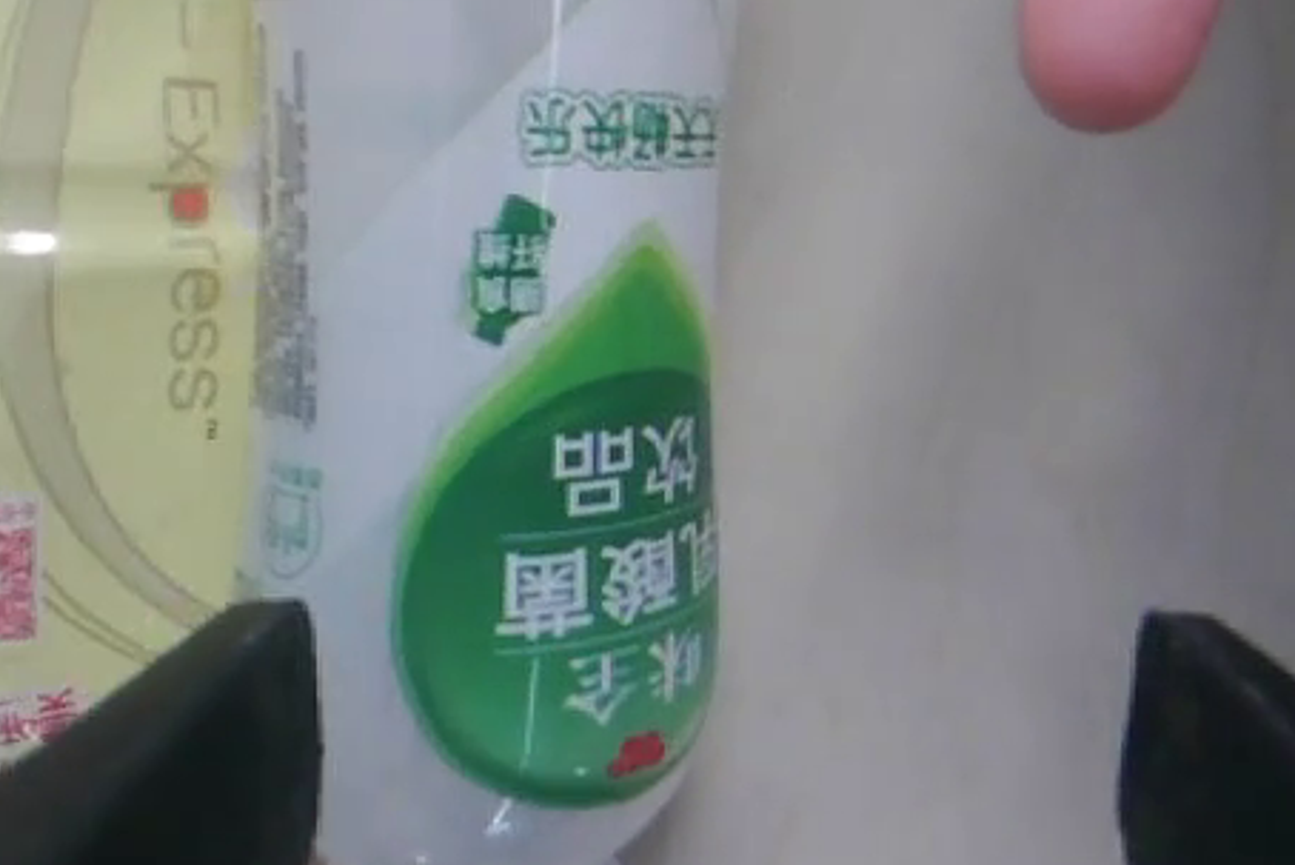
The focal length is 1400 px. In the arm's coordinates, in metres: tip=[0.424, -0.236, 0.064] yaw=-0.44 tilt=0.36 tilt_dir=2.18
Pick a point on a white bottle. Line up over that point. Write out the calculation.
White bottle: pixel (531, 286)
Spot straight below the gripper: (920, 458)
Offset right in the image: about -0.034 m
Offset up in the image: about 0.030 m
Image right, in the arm's axes = (cos(yaw), sin(yaw)) = (cos(-0.44), sin(-0.44)) = (0.905, -0.426)
Image up, in the arm's axes = (-sin(yaw), cos(yaw)) = (0.426, 0.905)
Move = offset right * image right + offset up * image up = -0.034 * (0.905, -0.426) + 0.030 * (0.426, 0.905) = (-0.018, 0.042) m
New position = tip + move = (0.424, -0.236) + (-0.018, 0.042) = (0.406, -0.194) m
Distance to move = sqrt((-0.018)^2 + 0.042^2) = 0.046 m
Lined up already (within 0.02 m)? 0.046 >= 0.02, so no
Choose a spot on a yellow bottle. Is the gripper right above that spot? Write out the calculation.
Yellow bottle: pixel (15, 286)
Spot straight below the gripper: (920, 458)
Offset right in the image: about -0.104 m
Offset up in the image: about 0.027 m
Image right, in the arm's axes = (cos(yaw), sin(yaw)) = (cos(-0.44), sin(-0.44)) = (0.905, -0.426)
Image up, in the arm's axes = (-sin(yaw), cos(yaw)) = (0.426, 0.905)
Move = offset right * image right + offset up * image up = -0.104 * (0.905, -0.426) + 0.027 * (0.426, 0.905) = (-0.083, 0.069) m
New position = tip + move = (0.424, -0.236) + (-0.083, 0.069) = (0.341, -0.167) m
Distance to move = sqrt((-0.083)^2 + 0.069^2) = 0.108 m
Lined up (within 0.02 m)? 0.108 >= 0.02, so no
